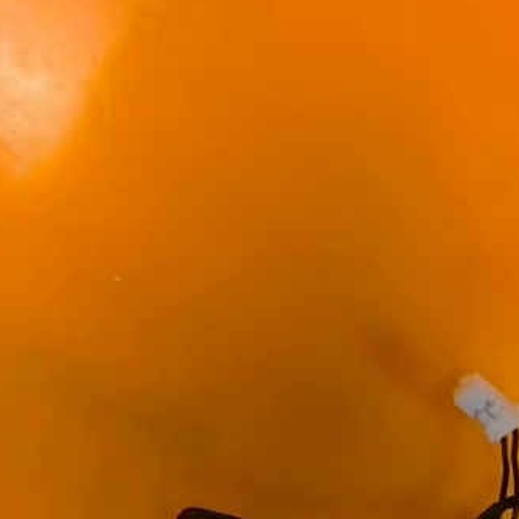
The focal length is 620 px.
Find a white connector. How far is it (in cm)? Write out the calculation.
Location: (489, 408)
Edge pixels: (463, 380), (513, 432)
Span in the image = √((513 − 463)² + (432 − 380)²) = 72 px
Real span ≈ 1.0 cm
Depth = focal length × real span / span in the image = 620 × 1.0 / 72 = 8.6 cm
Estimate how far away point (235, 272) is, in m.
0.088
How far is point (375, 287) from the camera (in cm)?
8.9
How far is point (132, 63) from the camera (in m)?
0.081
